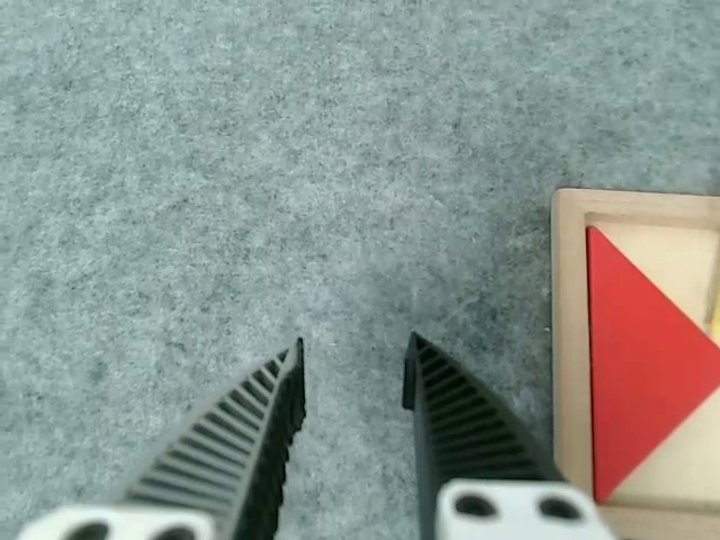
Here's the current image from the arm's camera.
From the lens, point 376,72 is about 19.3 centimetres away.
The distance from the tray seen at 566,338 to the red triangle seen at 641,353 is 2.2 centimetres.
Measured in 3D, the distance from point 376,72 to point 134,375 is 14.1 centimetres.
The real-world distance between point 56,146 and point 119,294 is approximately 6.7 centimetres.
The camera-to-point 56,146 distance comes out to 20.0 centimetres.
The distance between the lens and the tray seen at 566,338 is 16.4 centimetres.
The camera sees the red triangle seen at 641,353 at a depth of 15.9 centimetres.
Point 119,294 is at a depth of 18.5 centimetres.
